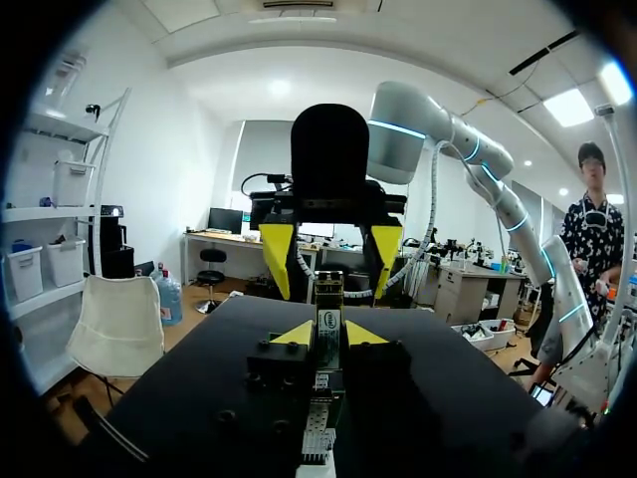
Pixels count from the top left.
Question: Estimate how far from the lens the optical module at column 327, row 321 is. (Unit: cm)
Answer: Approx. 10.0cm.

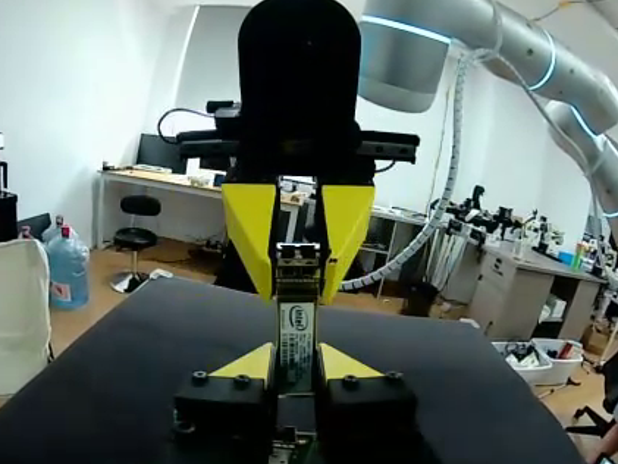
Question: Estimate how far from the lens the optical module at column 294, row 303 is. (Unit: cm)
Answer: Approx. 10.2cm.

